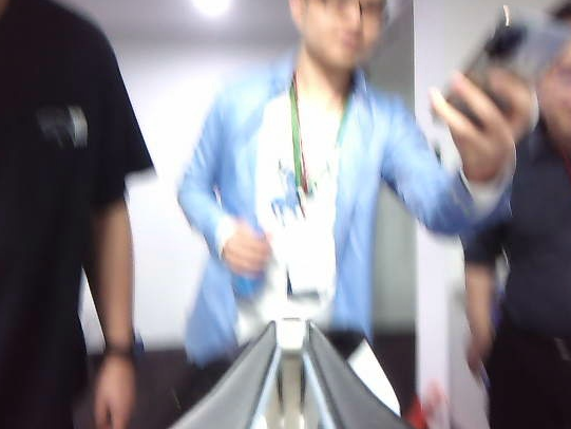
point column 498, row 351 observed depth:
1183 millimetres
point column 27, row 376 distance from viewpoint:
608 millimetres
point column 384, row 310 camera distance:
3572 millimetres
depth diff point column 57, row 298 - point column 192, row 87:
-2305 millimetres
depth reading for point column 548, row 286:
1012 millimetres
